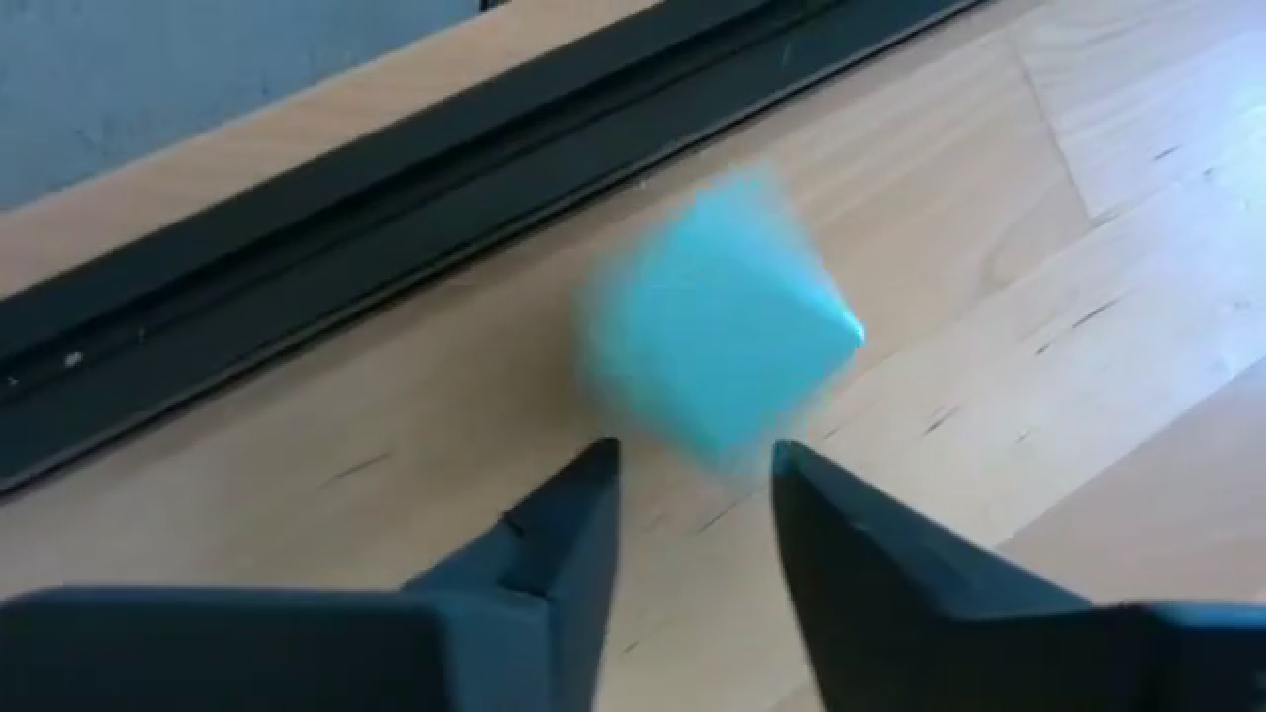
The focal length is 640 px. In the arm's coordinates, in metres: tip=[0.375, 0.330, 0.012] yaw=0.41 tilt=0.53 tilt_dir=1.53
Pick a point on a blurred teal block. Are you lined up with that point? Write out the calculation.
Blurred teal block: at (723, 339)
Going straight down, the gripper lands at: (687, 474)
Gap right in the picture ~ -0.002 m
Gap up in the picture ~ 0.021 m
Picture right, in the arm's axes = (cos(yaw), sin(yaw)) = (cos(0.41), sin(0.41)) = (0.917, 0.399)
Picture up, in the arm's axes = (-sin(yaw), cos(yaw)) = (-0.399, 0.917)
Move = gap right * picture right + gap up * picture up = -0.002 * (0.917, 0.399) + 0.021 * (-0.399, 0.917) = (-0.010, 0.018) m
New position = tip + move = (0.375, 0.330) + (-0.010, 0.018) = (0.365, 0.348) m
Length of the move = sqrt((-0.010)**2 + 0.018**2) = 0.021 m
Lined up (within 0.02 m)? 0.021 >= 0.02, so no
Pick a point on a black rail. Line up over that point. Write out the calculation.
Black rail: at (396, 218)
Going straight down, the gripper lands at: (687, 474)
Gap right in the picture ~ -0.050 m
Gap up in the picture ~ 0.039 m
Picture right, in the arm's axes = (cos(yaw), sin(yaw)) = (cos(0.41), sin(0.41)) = (0.917, 0.399)
Picture up, in the arm's axes = (-sin(yaw), cos(yaw)) = (-0.399, 0.917)
Move = gap right * picture right + gap up * picture up = -0.050 * (0.917, 0.399) + 0.039 * (-0.399, 0.917) = (-0.061, 0.016) m
New position = tip + move = (0.375, 0.330) + (-0.061, 0.016) = (0.314, 0.346) m
Length of the move = sqrt((-0.061)**2 + 0.016**2) = 0.063 m
Lined up to begin with (within 0.02 m)? 0.063 >= 0.02, so no
